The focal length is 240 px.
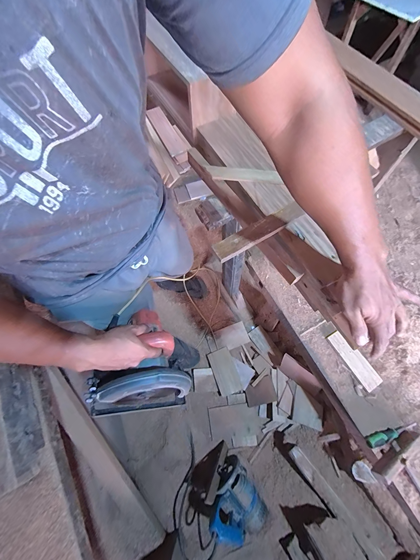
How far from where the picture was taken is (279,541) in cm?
81.8

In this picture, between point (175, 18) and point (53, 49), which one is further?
point (175, 18)

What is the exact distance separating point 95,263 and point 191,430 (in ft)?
3.27

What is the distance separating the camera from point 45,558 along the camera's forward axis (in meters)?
0.40

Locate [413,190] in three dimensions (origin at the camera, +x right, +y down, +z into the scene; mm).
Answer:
(1336, -587, 1569)

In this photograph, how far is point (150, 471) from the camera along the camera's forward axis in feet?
3.06

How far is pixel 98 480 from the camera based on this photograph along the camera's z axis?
0.69 m

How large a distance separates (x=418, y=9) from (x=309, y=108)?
6.857 ft

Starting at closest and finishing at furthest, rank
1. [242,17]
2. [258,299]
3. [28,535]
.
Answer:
[242,17]
[28,535]
[258,299]

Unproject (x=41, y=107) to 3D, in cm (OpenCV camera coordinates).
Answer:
(-11.6, -11.9, 16.5)

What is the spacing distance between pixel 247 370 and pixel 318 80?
1112mm

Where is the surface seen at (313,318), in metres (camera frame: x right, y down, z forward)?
(0.402, 0.151, 0.932)

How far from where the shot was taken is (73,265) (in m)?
0.36

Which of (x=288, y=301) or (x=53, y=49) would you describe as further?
(x=288, y=301)

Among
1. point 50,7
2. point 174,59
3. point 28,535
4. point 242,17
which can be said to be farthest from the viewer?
point 174,59

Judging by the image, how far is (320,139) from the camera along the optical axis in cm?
24.8

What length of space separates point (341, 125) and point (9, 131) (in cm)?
28.3

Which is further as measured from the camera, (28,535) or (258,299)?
(258,299)

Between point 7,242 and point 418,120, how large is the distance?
3.344 ft

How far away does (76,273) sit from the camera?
376 mm

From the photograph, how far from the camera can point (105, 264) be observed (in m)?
0.38

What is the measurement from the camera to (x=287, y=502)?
86.2cm

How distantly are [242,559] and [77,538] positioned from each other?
69.7 cm
